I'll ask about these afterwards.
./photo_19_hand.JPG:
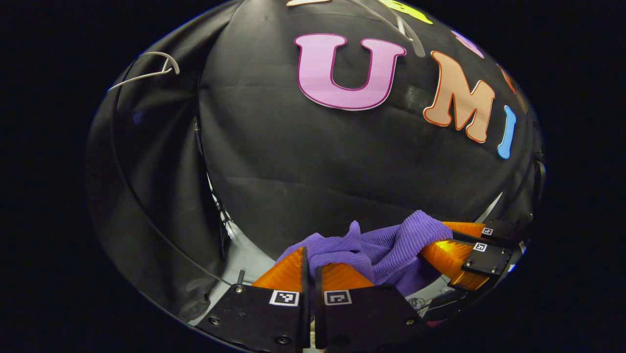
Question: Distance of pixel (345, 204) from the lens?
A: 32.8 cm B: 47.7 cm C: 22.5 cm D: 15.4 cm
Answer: B

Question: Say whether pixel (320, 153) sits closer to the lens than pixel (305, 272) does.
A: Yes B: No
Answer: B

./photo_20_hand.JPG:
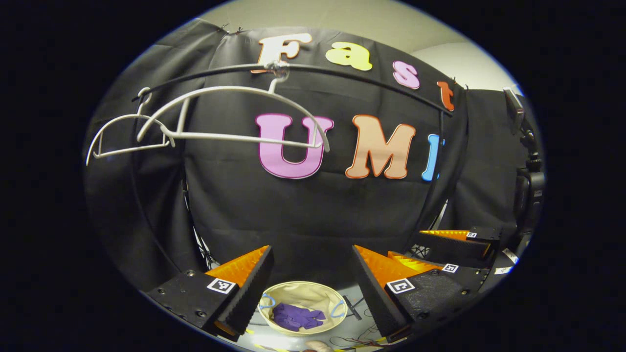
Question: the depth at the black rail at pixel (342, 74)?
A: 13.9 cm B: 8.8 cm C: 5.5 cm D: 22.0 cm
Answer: D

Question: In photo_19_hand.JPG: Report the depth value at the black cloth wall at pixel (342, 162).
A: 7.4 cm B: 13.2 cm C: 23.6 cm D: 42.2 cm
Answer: D

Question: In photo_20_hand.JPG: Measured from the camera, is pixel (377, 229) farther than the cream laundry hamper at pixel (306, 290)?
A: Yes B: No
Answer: A

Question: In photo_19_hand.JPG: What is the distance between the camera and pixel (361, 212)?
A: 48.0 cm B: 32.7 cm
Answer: A

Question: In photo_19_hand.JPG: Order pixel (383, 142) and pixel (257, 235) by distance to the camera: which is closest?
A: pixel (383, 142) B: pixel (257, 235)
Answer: A

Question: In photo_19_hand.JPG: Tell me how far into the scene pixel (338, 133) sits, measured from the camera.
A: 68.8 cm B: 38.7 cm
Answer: B

